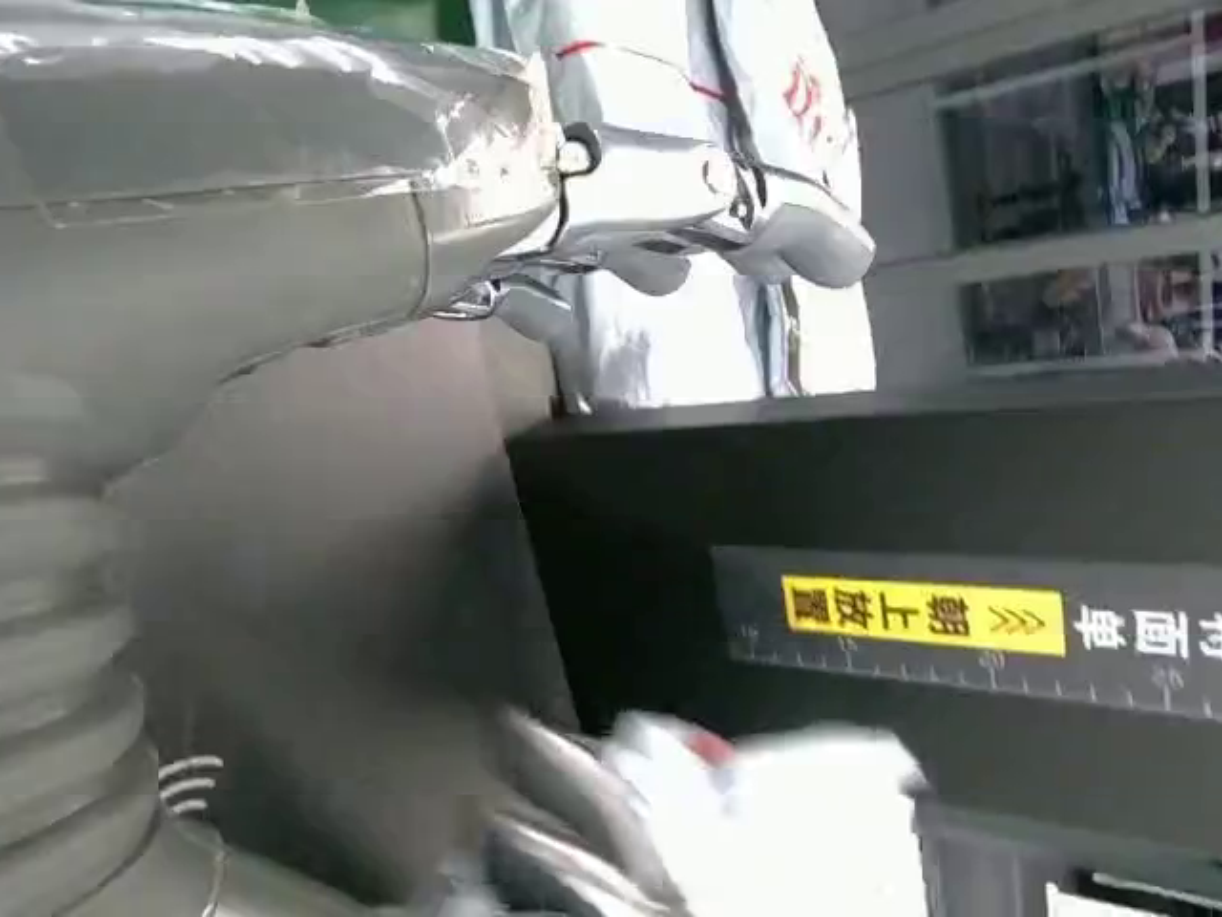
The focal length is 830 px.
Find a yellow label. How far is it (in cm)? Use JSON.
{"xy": [919, 612], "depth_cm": 25.9}
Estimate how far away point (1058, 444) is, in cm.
22.2
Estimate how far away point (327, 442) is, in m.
0.27
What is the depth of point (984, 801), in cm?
26.7
